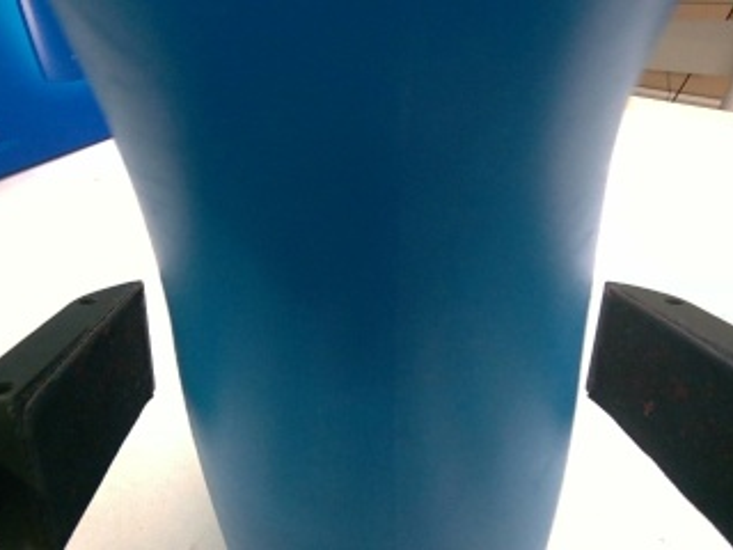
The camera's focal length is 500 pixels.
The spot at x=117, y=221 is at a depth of 262mm.
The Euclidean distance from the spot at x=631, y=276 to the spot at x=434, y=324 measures 189mm.
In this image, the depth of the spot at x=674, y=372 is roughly 79mm.
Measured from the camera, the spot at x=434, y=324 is 53mm away.
